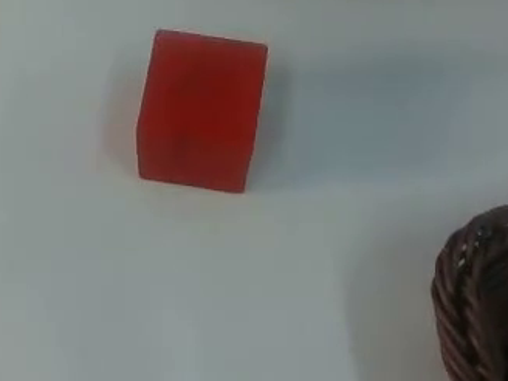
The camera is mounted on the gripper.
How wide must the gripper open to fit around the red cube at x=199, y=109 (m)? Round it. 0.05 m
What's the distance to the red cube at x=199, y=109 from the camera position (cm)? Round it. 39 cm
